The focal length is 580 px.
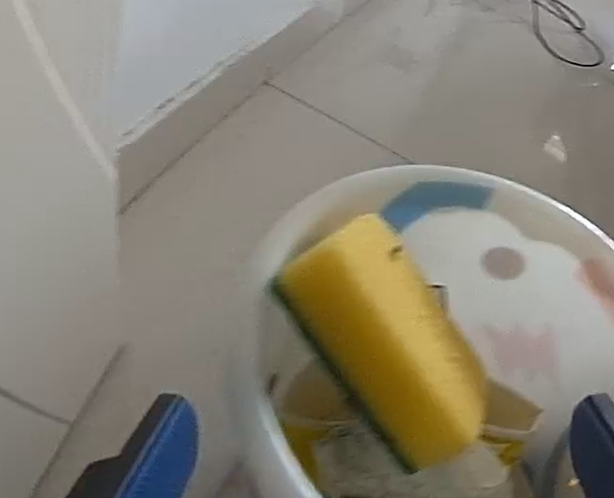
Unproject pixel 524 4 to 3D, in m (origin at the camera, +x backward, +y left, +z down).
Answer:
(-1.183, -0.488, -0.573)

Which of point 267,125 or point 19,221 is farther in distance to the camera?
point 267,125

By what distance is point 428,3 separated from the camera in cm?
103.2

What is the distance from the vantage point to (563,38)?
1137 mm

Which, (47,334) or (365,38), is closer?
(47,334)

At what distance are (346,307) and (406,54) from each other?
80.4 cm

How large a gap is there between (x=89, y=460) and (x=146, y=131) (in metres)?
0.305

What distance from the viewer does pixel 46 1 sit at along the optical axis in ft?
0.592

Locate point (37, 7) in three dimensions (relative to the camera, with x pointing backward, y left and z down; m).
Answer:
(-0.177, 0.098, -0.084)

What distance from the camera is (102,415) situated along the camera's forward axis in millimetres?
446

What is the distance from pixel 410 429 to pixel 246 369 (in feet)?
0.187

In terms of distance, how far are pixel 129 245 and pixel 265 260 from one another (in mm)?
387

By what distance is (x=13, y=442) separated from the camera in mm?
320

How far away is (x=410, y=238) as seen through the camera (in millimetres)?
268

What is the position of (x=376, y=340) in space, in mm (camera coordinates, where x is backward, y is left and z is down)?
(-176, -21, 28)

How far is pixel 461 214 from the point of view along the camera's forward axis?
26.0 centimetres

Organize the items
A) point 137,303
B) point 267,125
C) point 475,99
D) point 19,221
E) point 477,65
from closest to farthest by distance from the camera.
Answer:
point 19,221 → point 137,303 → point 267,125 → point 475,99 → point 477,65

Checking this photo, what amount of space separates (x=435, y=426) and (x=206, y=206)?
0.460 metres

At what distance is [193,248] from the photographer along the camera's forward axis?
570 millimetres

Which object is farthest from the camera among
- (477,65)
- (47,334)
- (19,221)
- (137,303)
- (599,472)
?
(477,65)

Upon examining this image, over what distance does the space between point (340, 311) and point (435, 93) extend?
739 millimetres

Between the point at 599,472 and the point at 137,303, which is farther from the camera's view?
the point at 137,303

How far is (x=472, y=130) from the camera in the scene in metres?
0.811
